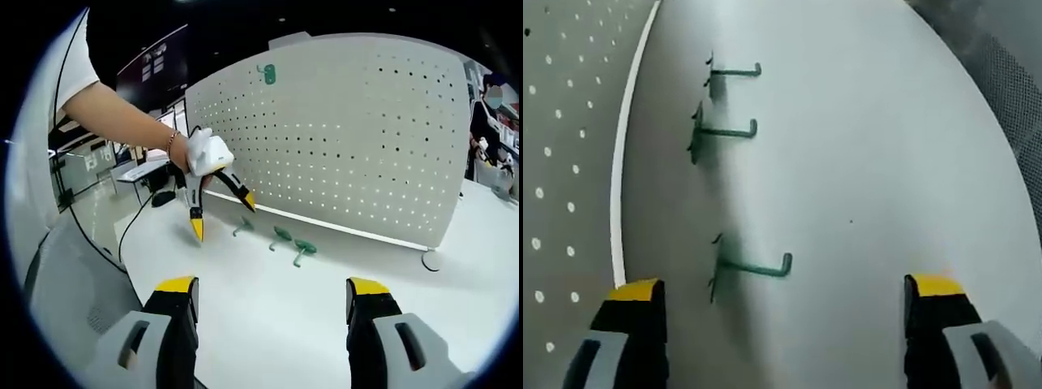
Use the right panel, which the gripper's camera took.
(1) From this vantage point, how far off is the white worktop at (870, 119)? Report lengths in mm. Roughly is fine. Just the number.
Solution: 164
(2) Report the depth value at the spot at pixel (838, 124). Report lengths in mm. Roughly is fine. Just the number.
Solution: 163
(3) How far from the camera would you say the spot at pixel (903, 173) is? Report lengths in mm. Roughly is fine. Just the number.
Solution: 151
(4) Does the spot at pixel (604, 210) fall at a range of less than 50mm from the camera?
Solution: no
(5) How much distance separates the camera from the spot at pixel (857, 352)? Report lengths in mm. Roughly is fine. Just the number.
Solution: 120
(6) How far off is the spot at pixel (917, 109) from whoever took this picture? Report lengths in mm. Roughly is fine. Just the number.
Solution: 166
(7) Report the depth value at the spot at pixel (801, 284). Report lengths in mm. Roughly is fine. Just the number.
Solution: 134
(8) So how far away from us is the spot at pixel (871, 59) in this picture? Report lengths in mm. Roughly is fine. Just the number.
Solution: 183
